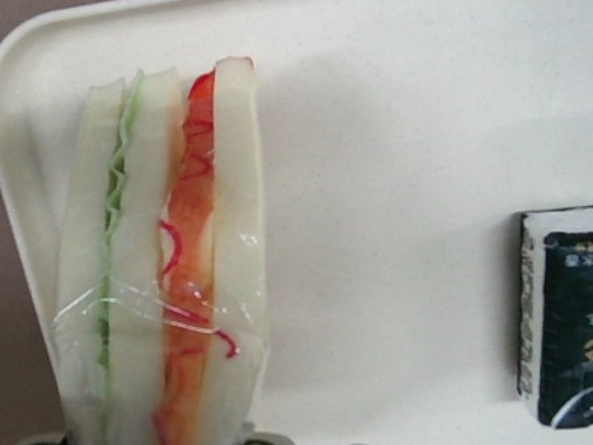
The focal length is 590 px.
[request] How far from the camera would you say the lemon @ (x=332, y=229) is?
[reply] I can't see the lemon here.
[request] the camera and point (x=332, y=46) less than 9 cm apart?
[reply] no
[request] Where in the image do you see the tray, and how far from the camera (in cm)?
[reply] (x=397, y=88), 20.3 cm
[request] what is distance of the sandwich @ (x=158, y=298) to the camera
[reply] 12.8 cm or so.
